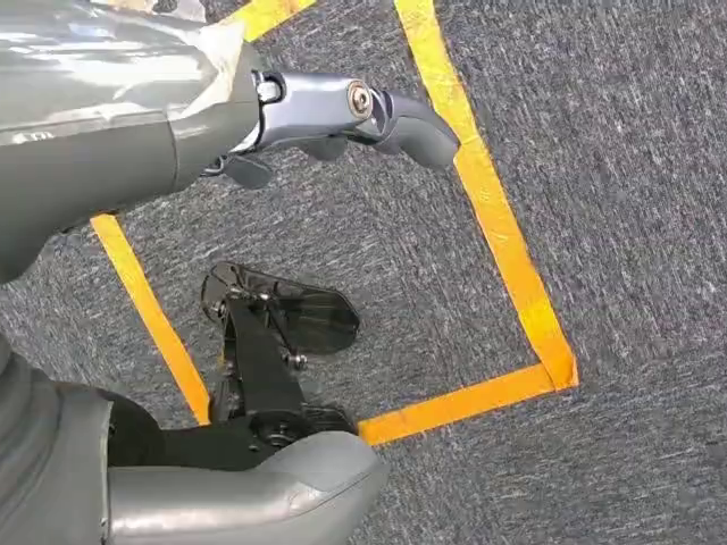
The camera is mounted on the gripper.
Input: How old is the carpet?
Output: Can't tell from the photo.
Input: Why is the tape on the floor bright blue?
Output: It isn't blue; it's yellow-orange.
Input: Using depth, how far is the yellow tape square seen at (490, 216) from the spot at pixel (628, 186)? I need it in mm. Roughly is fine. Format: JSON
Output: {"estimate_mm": 61}
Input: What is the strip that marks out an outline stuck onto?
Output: Carpet
